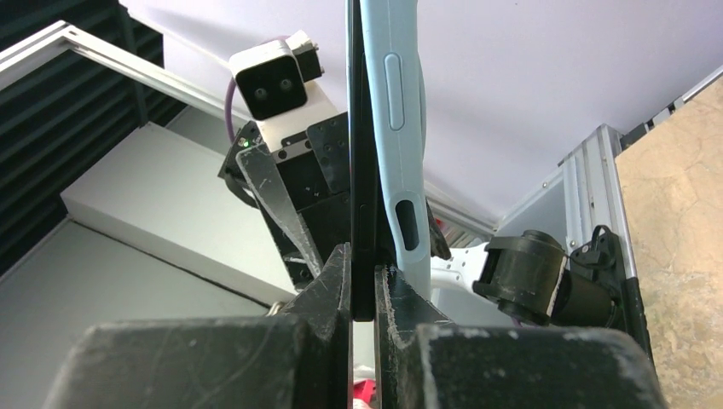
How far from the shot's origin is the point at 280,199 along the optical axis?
0.738 ft

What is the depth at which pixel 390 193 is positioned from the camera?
100mm

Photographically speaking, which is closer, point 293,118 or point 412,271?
point 412,271

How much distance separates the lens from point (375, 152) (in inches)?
4.13

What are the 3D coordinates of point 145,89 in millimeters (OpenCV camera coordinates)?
(-1752, -947, 2880)

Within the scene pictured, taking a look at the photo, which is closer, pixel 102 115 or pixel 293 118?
pixel 293 118

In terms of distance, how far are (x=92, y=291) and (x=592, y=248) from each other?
117.95 inches

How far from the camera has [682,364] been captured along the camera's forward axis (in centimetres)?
31.1

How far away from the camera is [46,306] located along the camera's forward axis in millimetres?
2354

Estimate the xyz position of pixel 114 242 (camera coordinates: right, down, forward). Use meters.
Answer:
(-1.866, 0.242, 2.695)

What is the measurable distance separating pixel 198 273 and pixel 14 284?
1089 mm

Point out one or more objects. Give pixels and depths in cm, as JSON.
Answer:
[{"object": "phone", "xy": [361, 170], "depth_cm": 10.7}]

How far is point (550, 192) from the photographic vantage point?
62.5cm

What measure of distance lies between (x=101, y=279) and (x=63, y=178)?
0.734 metres

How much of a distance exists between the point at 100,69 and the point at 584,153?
2.875 m

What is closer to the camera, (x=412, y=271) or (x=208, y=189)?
(x=412, y=271)

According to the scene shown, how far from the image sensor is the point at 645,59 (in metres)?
0.466

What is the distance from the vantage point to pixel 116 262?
103.23 inches
